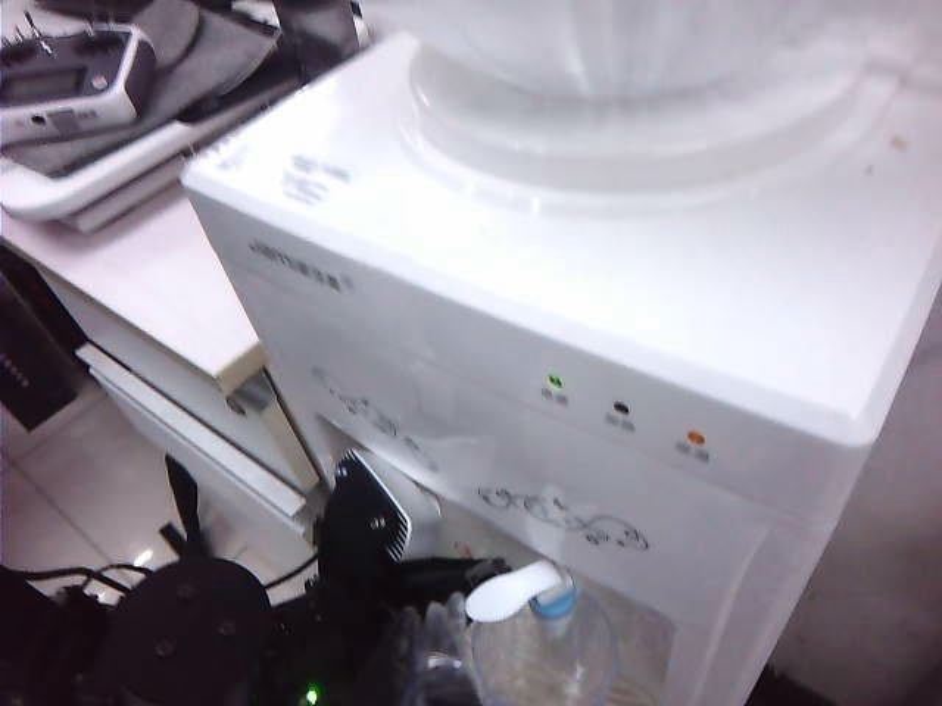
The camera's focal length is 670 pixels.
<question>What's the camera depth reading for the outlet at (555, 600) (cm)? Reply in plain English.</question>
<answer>Measured from the camera, the outlet at (555, 600) is 32.9 cm away.</answer>
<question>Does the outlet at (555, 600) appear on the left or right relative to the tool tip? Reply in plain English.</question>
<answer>The side of the gripper that the outlet at (555, 600) is on is the right.</answer>
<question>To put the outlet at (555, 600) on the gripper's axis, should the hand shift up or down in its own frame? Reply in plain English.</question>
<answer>For pointing at the outlet at (555, 600), the required vertical shift in the gripper's own frame is down.</answer>
